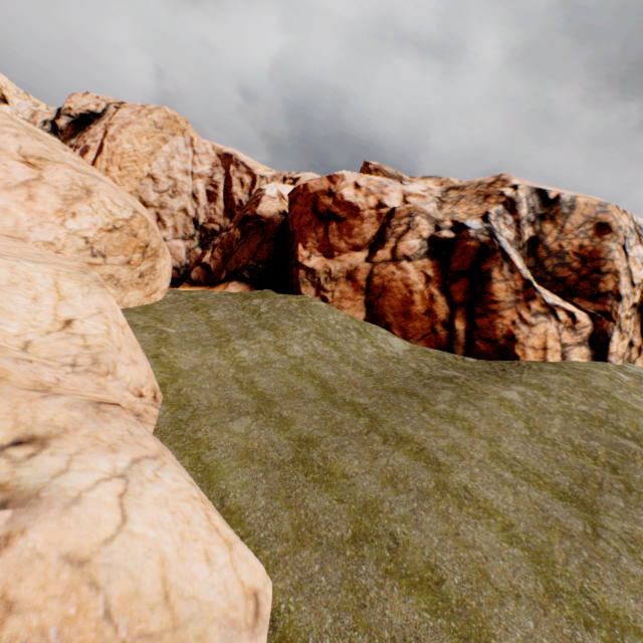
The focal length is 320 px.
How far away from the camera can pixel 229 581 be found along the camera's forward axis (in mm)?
5777

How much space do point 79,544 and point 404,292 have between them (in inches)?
838

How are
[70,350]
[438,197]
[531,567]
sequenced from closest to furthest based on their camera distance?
[531,567]
[70,350]
[438,197]

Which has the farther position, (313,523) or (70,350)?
(70,350)

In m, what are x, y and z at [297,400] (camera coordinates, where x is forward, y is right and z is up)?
(13.71, -1.01, -3.36)

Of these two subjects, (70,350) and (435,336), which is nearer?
(70,350)

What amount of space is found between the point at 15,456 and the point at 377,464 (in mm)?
8592

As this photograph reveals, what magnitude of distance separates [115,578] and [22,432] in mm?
2891

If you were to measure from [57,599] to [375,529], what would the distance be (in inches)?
244

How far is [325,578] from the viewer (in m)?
6.65

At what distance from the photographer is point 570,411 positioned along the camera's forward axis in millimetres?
14859

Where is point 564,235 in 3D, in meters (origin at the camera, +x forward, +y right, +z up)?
(22.77, 17.18, 6.08)

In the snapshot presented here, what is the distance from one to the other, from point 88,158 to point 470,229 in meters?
58.6

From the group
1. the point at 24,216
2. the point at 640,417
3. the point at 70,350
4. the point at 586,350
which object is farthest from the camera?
the point at 586,350

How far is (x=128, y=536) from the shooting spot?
509cm

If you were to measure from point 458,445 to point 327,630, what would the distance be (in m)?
7.58

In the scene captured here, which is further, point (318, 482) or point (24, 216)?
point (24, 216)

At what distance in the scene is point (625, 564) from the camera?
7980mm

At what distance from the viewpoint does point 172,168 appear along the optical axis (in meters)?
51.4

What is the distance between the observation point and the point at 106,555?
4.71 meters

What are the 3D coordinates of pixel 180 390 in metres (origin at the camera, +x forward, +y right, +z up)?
(13.08, -5.74, -2.80)

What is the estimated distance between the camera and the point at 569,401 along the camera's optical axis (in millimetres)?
15555

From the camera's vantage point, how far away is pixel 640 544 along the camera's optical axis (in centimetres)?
861
